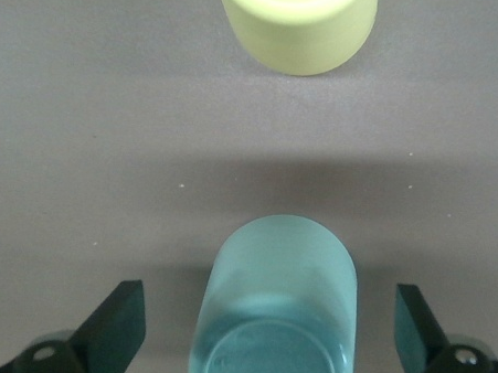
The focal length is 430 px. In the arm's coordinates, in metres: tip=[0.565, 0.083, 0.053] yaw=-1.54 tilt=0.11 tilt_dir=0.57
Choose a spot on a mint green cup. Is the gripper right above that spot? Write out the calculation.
Mint green cup: pixel (275, 328)
Spot straight below the gripper: (273, 295)
Offset right in the image ≈ 0.003 m
Offset up in the image ≈ 0.000 m
Image right, in the arm's axes = (cos(yaw), sin(yaw)) = (cos(-1.54), sin(-1.54)) = (0.031, -1.000)
Image up, in the arm's axes = (-sin(yaw), cos(yaw)) = (1.000, 0.031)
Move = offset right · image right + offset up · image up = 0.003 · (0.031, -1.000) + 0.000 · (1.000, 0.031) = (0.000, -0.003) m
New position = tip + move = (0.565, 0.083) + (0.000, -0.003) = (0.565, 0.080) m
Length of the move = √(0.000² + (-0.003)²) = 0.003 m
Lined up (within 0.02 m)? 0.003 < 0.02, so yes
